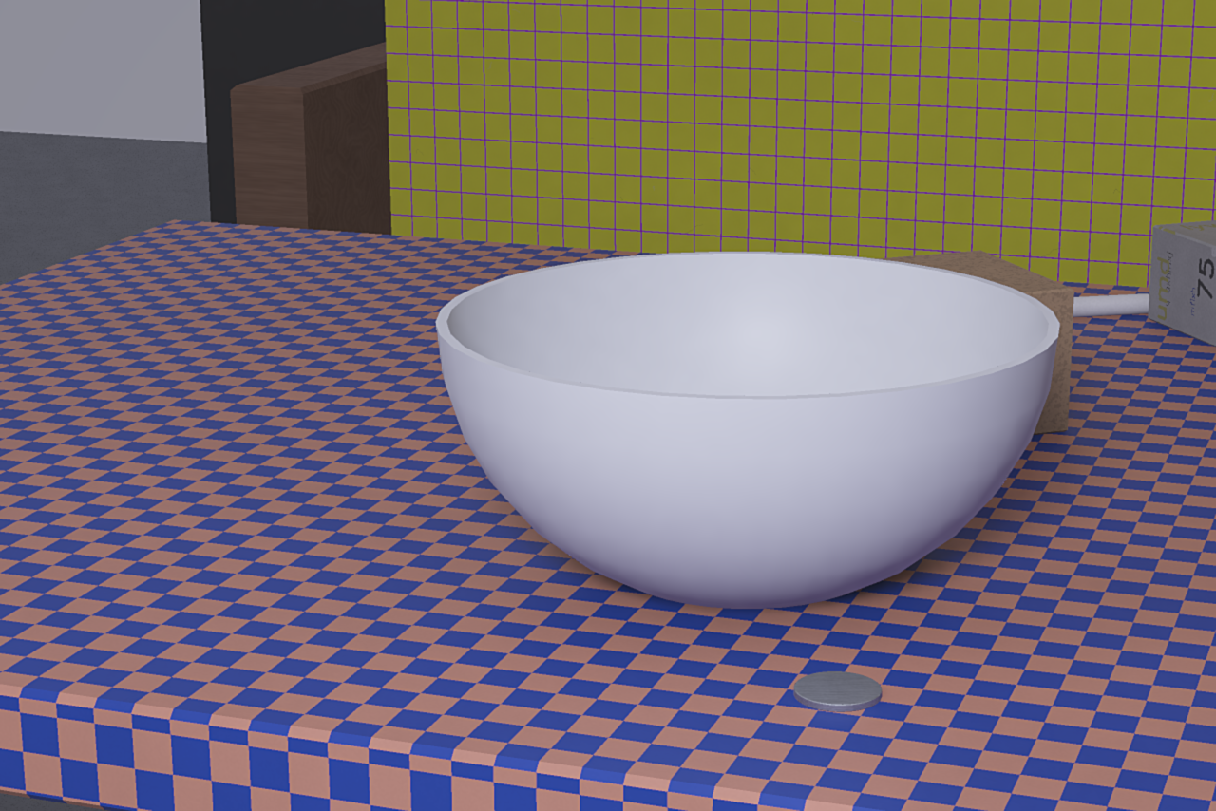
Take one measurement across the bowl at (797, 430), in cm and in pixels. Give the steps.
True size ≈ 15.2 cm
Edge pixels: (461, 430), (1034, 430)
Apparent size = 1034 − 461 = 573 px
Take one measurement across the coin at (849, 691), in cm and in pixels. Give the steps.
True size ≈ 2.1 cm
Edge pixels: (793, 691), (881, 691)
Apparent size = 881 − 793 = 88 px
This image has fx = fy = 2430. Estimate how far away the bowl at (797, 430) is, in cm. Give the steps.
Depth = focal length × true size ÷ apparent size = 2430 × 15.2 ÷ 573 = 64.5 cm
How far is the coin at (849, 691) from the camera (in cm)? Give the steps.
Depth = focal length × true size ÷ apparent size = 2430 × 2.1 ÷ 88 = 58.0 cm
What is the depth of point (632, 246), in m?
1.394
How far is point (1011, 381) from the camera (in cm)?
62.0
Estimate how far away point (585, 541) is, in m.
0.636
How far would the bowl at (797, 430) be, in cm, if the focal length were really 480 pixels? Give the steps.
Depth = focal length × true size ÷ apparent size = 480 × 15.2 ÷ 573 = 12.7 cm
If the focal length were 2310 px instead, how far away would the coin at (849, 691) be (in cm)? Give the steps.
Depth = focal length × true size ÷ apparent size = 2310 × 2.1 ÷ 88 = 55.1 cm
